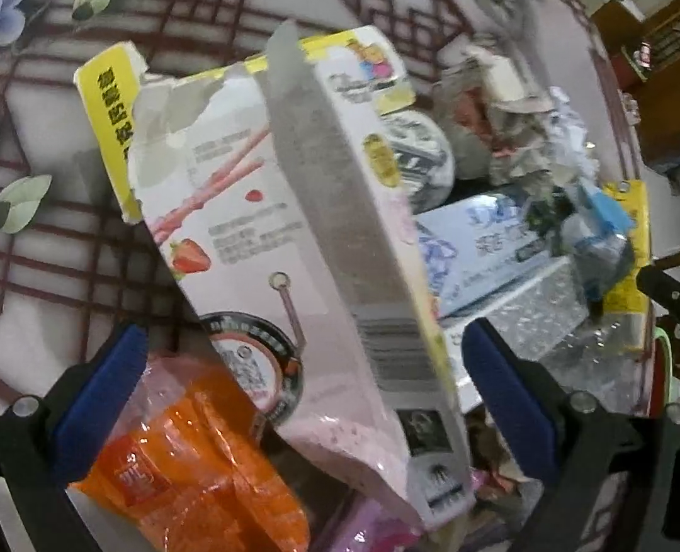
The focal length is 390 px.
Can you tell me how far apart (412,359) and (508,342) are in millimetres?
76

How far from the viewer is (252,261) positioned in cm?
10.4

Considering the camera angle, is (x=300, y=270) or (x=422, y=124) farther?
(x=422, y=124)

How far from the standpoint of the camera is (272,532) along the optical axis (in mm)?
120

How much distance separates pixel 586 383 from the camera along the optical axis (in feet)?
0.607

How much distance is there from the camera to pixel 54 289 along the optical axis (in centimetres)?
14.3

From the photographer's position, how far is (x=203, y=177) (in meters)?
0.098

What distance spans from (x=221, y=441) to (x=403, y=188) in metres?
0.109

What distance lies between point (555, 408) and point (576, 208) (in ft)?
0.504

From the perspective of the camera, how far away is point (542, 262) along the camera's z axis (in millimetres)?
192

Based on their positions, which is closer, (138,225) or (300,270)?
(300,270)

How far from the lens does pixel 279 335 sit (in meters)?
0.110

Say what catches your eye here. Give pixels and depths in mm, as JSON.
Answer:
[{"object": "orange wrapper", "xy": [196, 485], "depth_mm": 121}, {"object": "tissue pack", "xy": [485, 247], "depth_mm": 179}, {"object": "flowered tablecloth", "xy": [56, 69], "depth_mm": 146}]

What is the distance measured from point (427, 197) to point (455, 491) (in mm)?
126

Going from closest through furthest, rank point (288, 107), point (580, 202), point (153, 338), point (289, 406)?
point (288, 107), point (289, 406), point (153, 338), point (580, 202)

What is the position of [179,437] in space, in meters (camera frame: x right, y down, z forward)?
(-0.060, 0.065, 0.133)

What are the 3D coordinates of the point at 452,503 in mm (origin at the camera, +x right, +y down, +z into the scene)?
(40, 81, 115)

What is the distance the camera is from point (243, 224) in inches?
4.02
